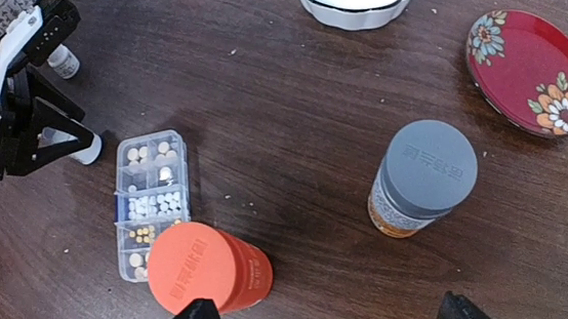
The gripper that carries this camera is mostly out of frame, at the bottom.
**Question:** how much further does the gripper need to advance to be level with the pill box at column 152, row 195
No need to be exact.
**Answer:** 17 cm

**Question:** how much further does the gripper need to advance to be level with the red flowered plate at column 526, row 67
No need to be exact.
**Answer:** 26 cm

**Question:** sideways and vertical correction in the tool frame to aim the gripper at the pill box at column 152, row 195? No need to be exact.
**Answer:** 15 cm left / 8 cm down

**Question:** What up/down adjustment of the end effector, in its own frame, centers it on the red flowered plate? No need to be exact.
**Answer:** 2 cm up

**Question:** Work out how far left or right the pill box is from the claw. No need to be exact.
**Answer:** 15 cm left

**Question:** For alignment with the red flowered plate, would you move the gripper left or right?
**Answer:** right

